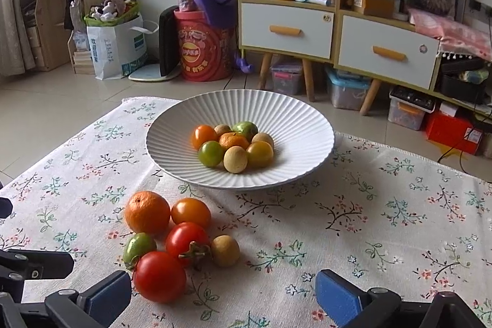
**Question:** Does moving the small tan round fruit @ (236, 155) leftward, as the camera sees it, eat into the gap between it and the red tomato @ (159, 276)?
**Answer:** Yes.

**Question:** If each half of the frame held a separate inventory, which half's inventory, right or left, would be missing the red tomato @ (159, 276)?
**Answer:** Right.

